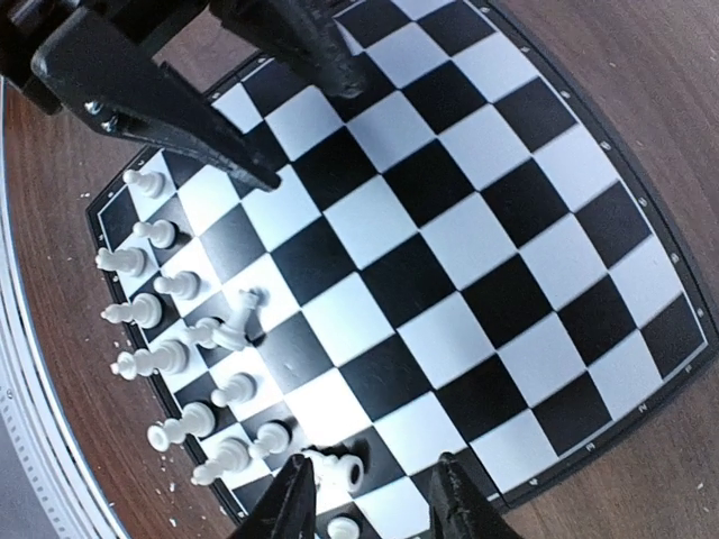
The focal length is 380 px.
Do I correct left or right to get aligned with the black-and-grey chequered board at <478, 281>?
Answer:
Right.
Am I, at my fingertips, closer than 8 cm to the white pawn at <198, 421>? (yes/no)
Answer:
No.
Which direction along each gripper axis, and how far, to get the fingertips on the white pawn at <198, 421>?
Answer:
8.8 cm to the left, 5.6 cm down, 6.4 cm forward.
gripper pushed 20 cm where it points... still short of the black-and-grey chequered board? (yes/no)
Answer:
No.
